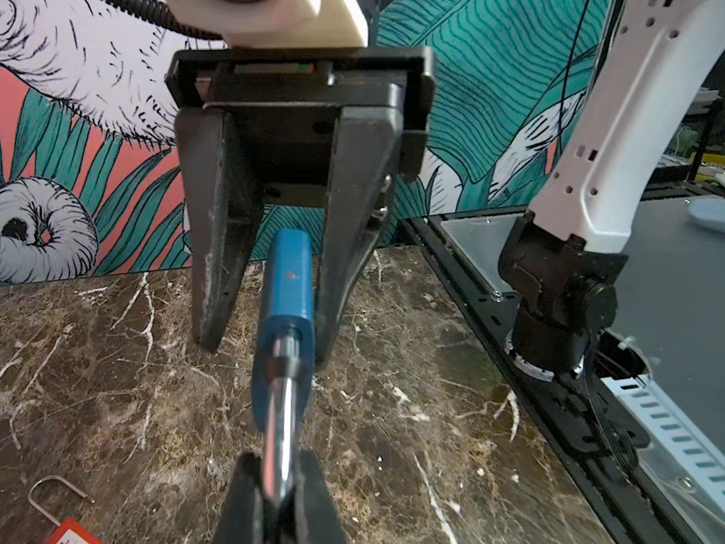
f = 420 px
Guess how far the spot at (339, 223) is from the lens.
~13.5 centimetres.
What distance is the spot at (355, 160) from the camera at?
~13.7 centimetres.
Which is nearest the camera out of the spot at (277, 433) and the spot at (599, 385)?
The spot at (277, 433).
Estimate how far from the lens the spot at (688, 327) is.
~56.5 centimetres.
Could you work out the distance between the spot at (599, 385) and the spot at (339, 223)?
~43.3 centimetres.
